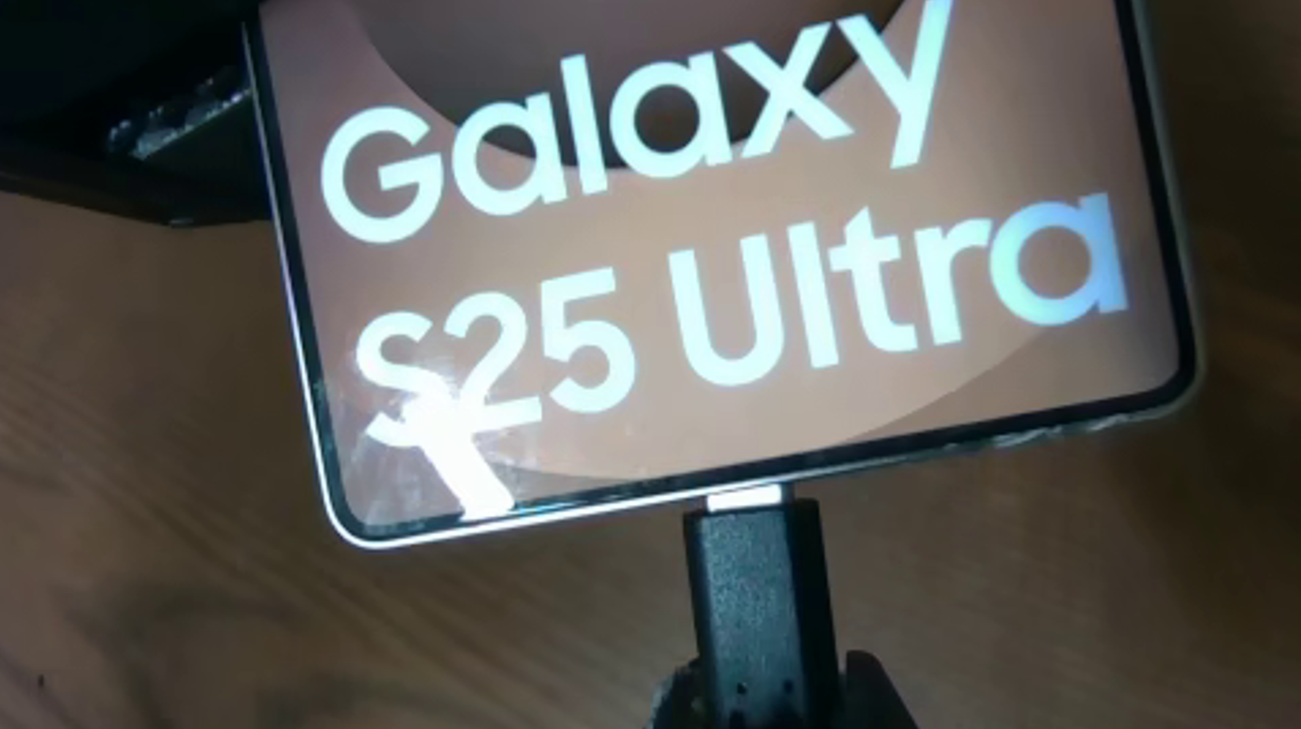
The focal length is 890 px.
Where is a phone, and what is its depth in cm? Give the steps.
Position in the image: (719, 191)
Opposite edges: (284, 258), (1159, 110)
Apparent size = sqrt((1159 - 284)^2 + (258 - 110)^2) = 887 px
True size ≈ 7.6 cm
Depth = focal length * true size / apparent size = 890 * 7.6 / 887 = 7.6 cm
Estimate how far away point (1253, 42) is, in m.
0.302
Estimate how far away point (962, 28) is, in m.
0.071
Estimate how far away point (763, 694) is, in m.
0.079
